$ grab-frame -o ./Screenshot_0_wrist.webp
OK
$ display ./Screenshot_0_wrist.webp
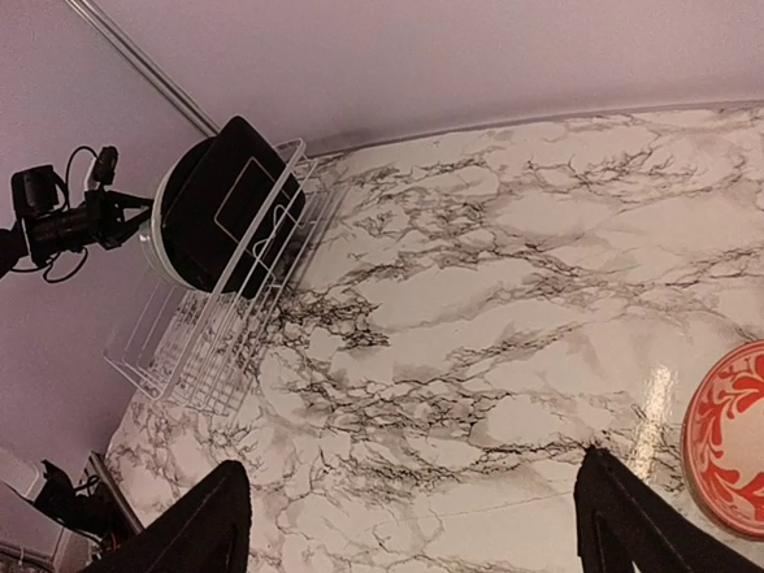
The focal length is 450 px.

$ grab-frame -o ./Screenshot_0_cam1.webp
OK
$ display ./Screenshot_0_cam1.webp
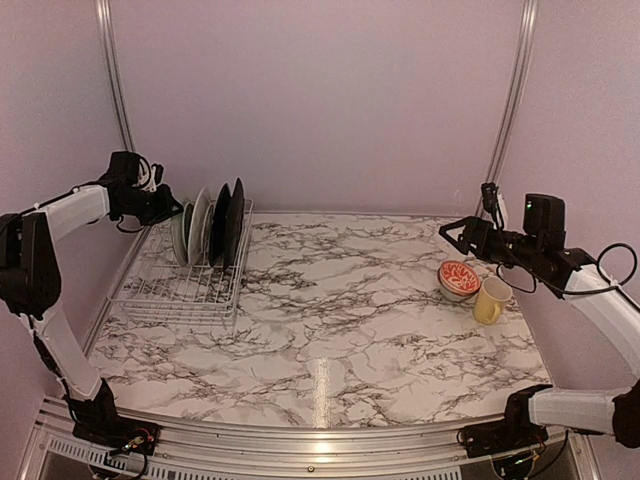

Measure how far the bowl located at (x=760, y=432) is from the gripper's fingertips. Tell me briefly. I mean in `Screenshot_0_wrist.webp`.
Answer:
Distance is 262mm.
